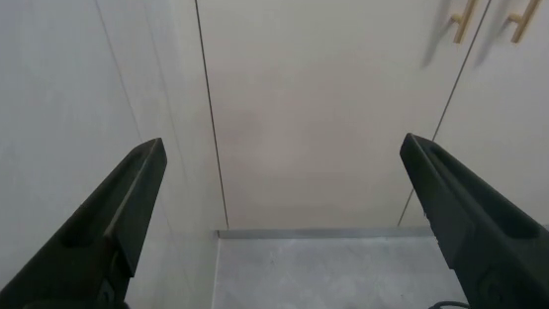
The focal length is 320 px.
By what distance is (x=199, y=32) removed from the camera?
444 millimetres

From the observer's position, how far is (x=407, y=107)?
54.9cm

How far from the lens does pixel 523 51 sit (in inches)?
19.23

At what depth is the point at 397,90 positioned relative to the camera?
527mm

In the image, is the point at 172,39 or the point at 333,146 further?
the point at 333,146

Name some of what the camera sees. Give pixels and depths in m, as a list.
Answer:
- gold handles [466,11]: 0.442 m

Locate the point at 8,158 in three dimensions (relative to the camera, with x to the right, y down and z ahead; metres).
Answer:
(-0.127, 0.002, 0.147)

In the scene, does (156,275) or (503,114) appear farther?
(503,114)

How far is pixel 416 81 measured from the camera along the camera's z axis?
1.700 ft

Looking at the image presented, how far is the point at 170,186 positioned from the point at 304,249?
20.41 inches

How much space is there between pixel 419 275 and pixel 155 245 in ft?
2.238

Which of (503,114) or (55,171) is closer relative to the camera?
(55,171)

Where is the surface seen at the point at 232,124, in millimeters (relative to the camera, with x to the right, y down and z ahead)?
(-72, -52, 552)

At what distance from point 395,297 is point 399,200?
235 millimetres

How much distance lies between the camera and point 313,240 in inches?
33.15

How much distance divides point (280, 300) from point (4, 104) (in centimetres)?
70.3

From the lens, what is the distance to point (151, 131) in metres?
0.317

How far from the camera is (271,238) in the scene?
83.8 cm
